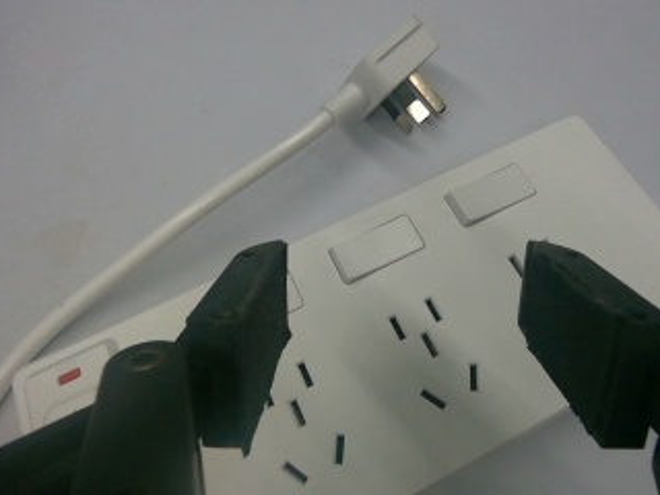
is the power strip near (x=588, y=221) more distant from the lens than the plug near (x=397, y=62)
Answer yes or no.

no

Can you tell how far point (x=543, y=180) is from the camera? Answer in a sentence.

The depth of point (x=543, y=180) is 0.151 m.

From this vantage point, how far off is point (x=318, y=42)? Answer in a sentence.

Seen from the camera, point (x=318, y=42) lies at a depth of 0.221 m.

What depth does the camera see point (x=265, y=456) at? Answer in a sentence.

Point (x=265, y=456) sits 0.128 m from the camera.

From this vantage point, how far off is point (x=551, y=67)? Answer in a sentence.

The camera sees point (x=551, y=67) at a depth of 0.200 m.

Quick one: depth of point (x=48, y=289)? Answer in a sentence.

The camera sees point (x=48, y=289) at a depth of 0.185 m.

